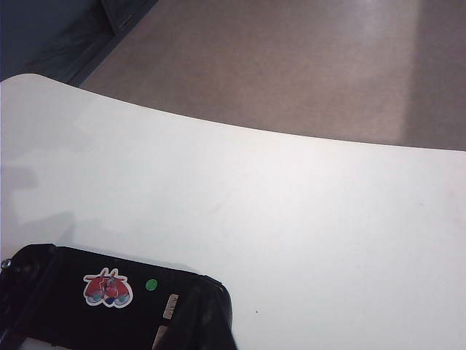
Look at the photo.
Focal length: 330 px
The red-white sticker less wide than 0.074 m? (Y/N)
Y
